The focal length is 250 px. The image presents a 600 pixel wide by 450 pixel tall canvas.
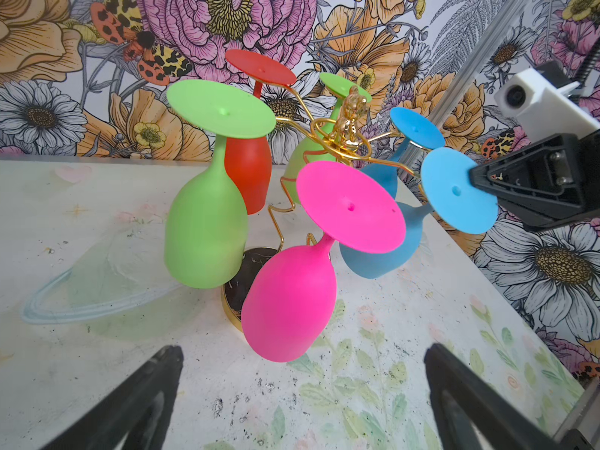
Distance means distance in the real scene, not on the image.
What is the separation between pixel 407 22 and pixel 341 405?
0.759m

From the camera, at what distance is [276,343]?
0.229m

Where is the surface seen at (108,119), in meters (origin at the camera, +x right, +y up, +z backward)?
(-0.377, 0.195, -0.499)

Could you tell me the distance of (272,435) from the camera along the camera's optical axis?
327mm

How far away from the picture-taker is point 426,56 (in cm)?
67.8

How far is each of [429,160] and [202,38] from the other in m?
0.472

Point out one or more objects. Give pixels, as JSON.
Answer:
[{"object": "pink glass", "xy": [291, 304]}]

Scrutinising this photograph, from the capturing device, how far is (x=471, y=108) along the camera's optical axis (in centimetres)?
77.2

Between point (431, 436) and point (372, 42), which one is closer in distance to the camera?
point (431, 436)

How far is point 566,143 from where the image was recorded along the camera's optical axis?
8.06 inches

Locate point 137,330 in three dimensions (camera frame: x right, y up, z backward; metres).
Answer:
(-0.218, -0.132, -0.350)

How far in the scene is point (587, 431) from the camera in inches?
18.32

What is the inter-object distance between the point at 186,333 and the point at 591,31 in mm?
1001

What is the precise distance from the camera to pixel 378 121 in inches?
30.66

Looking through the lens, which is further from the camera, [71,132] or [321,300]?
[71,132]

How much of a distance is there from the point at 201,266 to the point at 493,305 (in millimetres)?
715

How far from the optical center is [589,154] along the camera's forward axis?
0.657 ft
